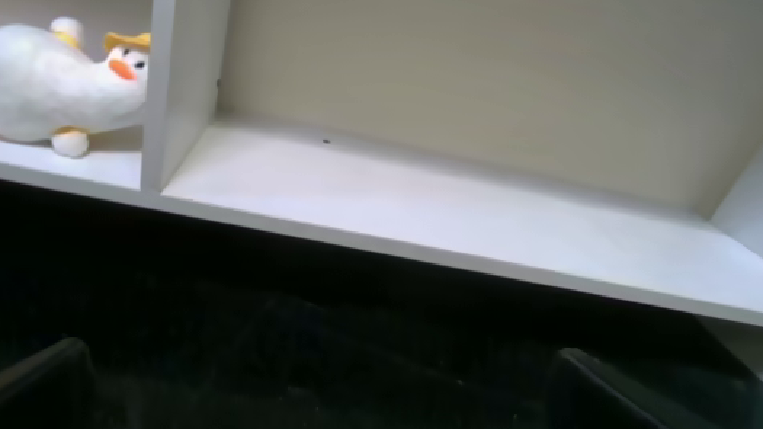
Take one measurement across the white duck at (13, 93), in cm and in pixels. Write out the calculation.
Actual size ≈ 7.0 cm
Endpoints: (5, 136), (26, 26)
Size in pixels = sqrt((26 - 5)^2 + (136 - 26)^2) = 112 px
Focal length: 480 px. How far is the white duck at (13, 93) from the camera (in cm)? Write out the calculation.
Distance from the camera = focal length * actual size / size in pixels = 480 * 7.0 / 112 = 30.0 cm
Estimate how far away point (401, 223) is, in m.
0.34
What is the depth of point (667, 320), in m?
0.49
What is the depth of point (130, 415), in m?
0.27
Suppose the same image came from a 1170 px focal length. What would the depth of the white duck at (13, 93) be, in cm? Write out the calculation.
Distance from the camera = focal length * actual size / size in pixels = 1170 * 7.0 / 112 = 73.1 cm
